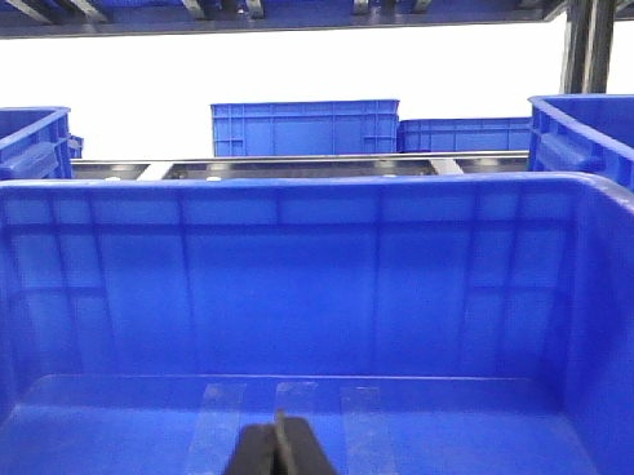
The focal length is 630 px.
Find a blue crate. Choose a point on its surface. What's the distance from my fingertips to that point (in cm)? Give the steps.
Where the fingertips would meet: pixel (279, 469), depth ~ 11.7 cm
Blue crate: pixel (317, 128), depth ~ 147.7 cm
Forward = object depth - fingertip depth = 147.7 - 11.7 = 136.0 cm
Right of the fingertips ~ 12.1 cm
Down from the fingertips ~ -41.9 cm
Straight-line distance = sqrt(forward**2 + right**2 + down**2) = sqrt(136.0**2 + 12.1**2 + (-41.9)**2) = 142.8 cm
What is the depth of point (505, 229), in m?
0.441
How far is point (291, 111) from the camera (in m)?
1.472
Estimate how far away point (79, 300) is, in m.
0.486
